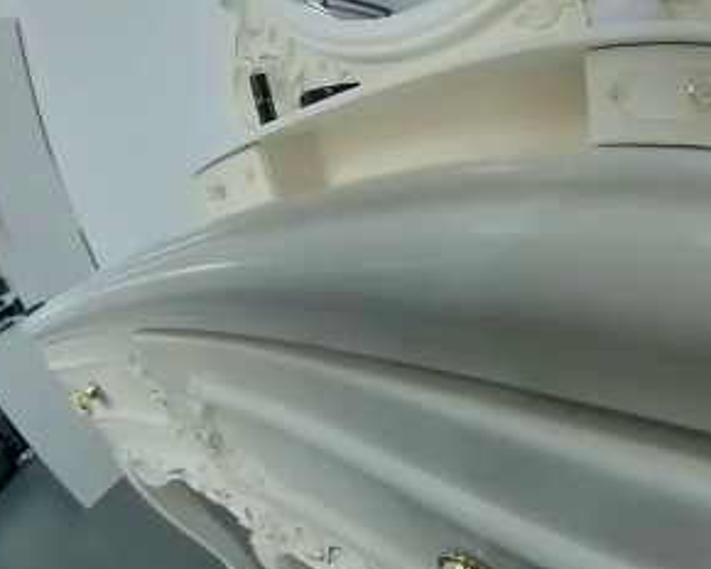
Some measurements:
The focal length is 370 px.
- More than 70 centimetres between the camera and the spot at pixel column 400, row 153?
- No
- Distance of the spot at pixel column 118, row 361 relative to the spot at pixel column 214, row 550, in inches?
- Approximately 24.1 inches
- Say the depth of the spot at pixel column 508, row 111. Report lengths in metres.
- Approximately 0.370 metres
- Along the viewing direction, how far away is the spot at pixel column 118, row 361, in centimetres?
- Approximately 26.5 centimetres
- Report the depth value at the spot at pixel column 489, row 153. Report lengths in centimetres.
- Approximately 42.7 centimetres
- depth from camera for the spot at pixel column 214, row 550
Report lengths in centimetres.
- Approximately 63.0 centimetres
